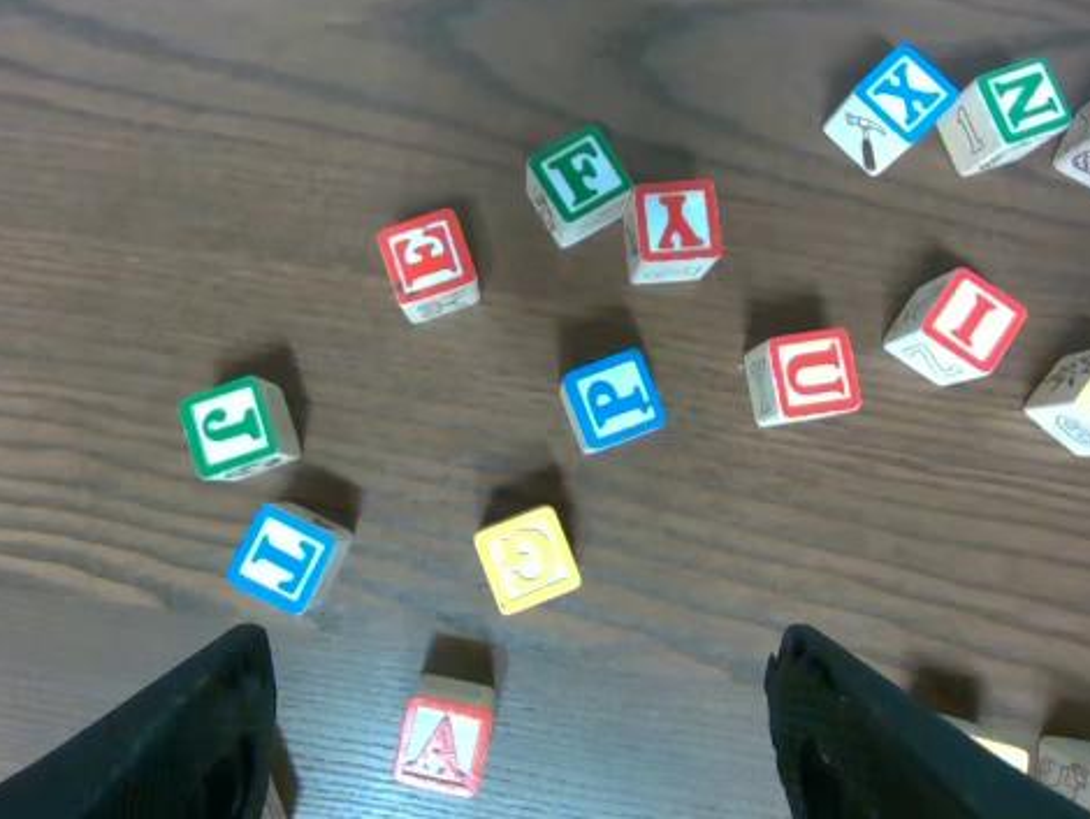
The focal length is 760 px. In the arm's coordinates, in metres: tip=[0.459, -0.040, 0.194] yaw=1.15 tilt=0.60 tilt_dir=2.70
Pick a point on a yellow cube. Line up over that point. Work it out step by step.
Yellow cube: at (522, 548)
Going straight down, the gripper lands at: (501, 569)
Gap right in the image ≈ 0.007 m
Gap up in the image ≈ 0.006 m
Image right, in the arm's axes = (cos(yaw), sin(yaw)) = (cos(1.15), sin(1.15)) = (0.408, 0.913)
Image up, in the arm's axes = (-sin(yaw), cos(yaw)) = (-0.913, 0.408)
Move = gap right * image right + gap up * image up = 0.007 * (0.408, 0.913) + 0.006 * (-0.913, 0.408) = (-0.003, 0.009) m
Target = tip + move = (0.459, -0.040) + (-0.003, 0.009) = (0.456, -0.031) m
Length of the move = sqrt((-0.003)^2 + 0.009^2) = 0.009 m
Lined up before moving (within 0.02 m)? 0.009 < 0.02, so yes
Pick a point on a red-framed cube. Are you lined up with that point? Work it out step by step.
Red-framed cube: at (425, 249)
Going straight down, the gripper lands at: (501, 569)
Gap right in the image ≈ -0.030 m
Gap up in the image ≈ 0.114 m
Image right, in the arm's axes = (cos(yaw), sin(yaw)) = (cos(1.15), sin(1.15)) = (0.408, 0.913)
Image up, in the arm's axes = (-sin(yaw), cos(yaw)) = (-0.913, 0.408)
Move = gap right * image right + gap up * image up = -0.030 * (0.408, 0.913) + 0.114 * (-0.913, 0.408) = (-0.116, 0.019) m
Target = tip + move = (0.459, -0.040) + (-0.116, 0.019) = (0.343, -0.021) m
Length of the move = sqrt((-0.116)^2 + 0.019^2) = 0.118 m
Lined up (within 0.02 m)? 0.118 >= 0.02, so no
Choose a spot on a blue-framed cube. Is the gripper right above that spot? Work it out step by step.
Blue-framed cube: at (611, 393)
Going straight down, the gripper lands at: (501, 569)
Gap right in the image ≈ 0.037 m
Gap up in the image ≈ 0.062 m
Image right, in the arm's axes = (cos(yaw), sin(yaw)) = (cos(1.15), sin(1.15)) = (0.408, 0.913)
Image up, in the arm's axes = (-sin(yaw), cos(yaw)) = (-0.913, 0.408)
Move = gap right * image right + gap up * image up = 0.037 * (0.408, 0.913) + 0.062 * (-0.913, 0.408) = (-0.042, 0.059) m
Target = tip + move = (0.459, -0.040) + (-0.042, 0.059) = (0.417, 0.019) m
Length of the move = sqrt((-0.042)^2 + 0.059^2) = 0.072 m
Lined up (within 0.02 m)? 0.072 >= 0.02, so no
